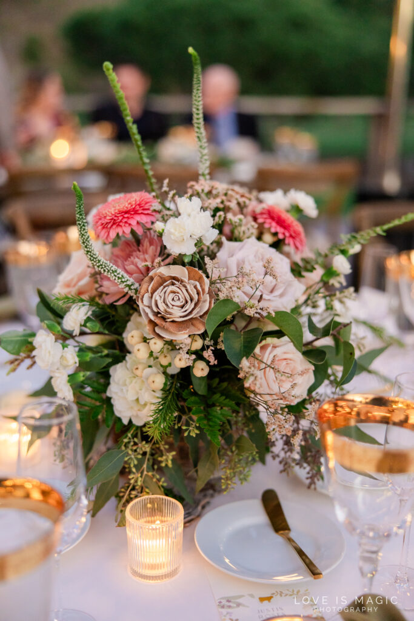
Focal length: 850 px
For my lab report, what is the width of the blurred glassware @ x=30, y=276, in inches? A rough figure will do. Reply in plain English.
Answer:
The physical width of the blurred glassware @ x=30, y=276 comes out to 3 inches.
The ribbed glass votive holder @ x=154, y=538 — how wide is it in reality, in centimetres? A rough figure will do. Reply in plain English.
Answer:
The real-world width of the ribbed glass votive holder @ x=154, y=538 is close to 5 centimetres.
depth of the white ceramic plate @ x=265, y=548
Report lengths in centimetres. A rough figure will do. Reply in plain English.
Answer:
The camera is separated from the white ceramic plate @ x=265, y=548 by 88 centimetres.
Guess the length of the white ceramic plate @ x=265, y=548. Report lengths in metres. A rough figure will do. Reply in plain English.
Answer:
The true length of the white ceramic plate @ x=265, y=548, not its pixel size, is 0.16 metres.
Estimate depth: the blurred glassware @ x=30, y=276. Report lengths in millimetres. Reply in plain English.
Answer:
In camera coordinates, the blurred glassware @ x=30, y=276 has a depth of 1332 millimetres.
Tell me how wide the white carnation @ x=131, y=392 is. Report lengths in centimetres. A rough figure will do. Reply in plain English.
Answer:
The white carnation @ x=131, y=392 is roughly 7 centimetres across.
